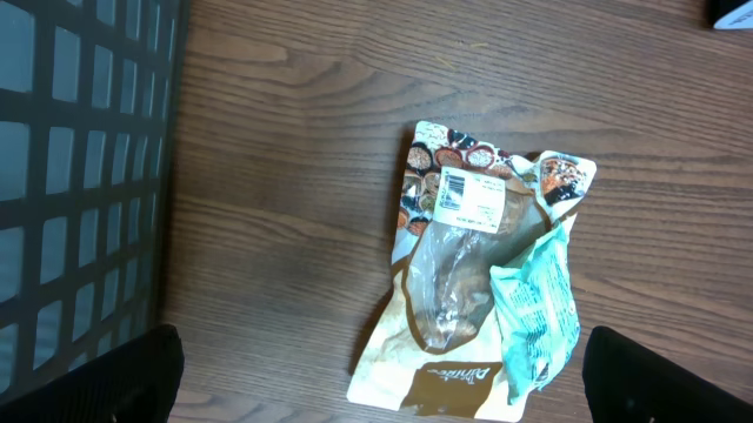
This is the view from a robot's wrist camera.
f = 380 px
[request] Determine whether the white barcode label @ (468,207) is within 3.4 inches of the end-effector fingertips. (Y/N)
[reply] N
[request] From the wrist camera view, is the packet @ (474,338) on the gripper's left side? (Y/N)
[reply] N
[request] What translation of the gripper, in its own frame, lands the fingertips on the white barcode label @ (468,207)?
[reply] 2.6 inches to the right, 1.8 inches down, 7.0 inches forward.
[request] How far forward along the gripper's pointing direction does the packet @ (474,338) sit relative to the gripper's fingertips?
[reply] Approx. 5.9 inches.
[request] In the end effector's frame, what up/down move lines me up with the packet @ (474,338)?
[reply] 5.7 inches down.
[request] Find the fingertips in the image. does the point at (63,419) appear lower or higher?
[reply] Lower.
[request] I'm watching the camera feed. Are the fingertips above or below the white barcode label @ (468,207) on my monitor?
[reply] Below.
